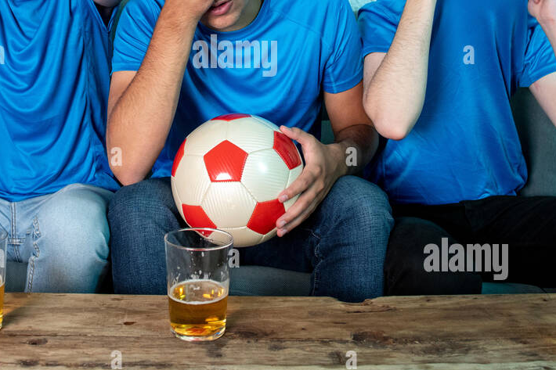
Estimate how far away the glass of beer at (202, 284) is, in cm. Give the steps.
Endpoints: (198, 228), (198, 341)
Real span ≈ 17.7 cm
Apparent span = 341 − 228 = 113 px
Focal length ≈ 680 px
Distance = focal length × real span ÷ apparent span = 680 × 17.7 ÷ 113 = 106.5 cm
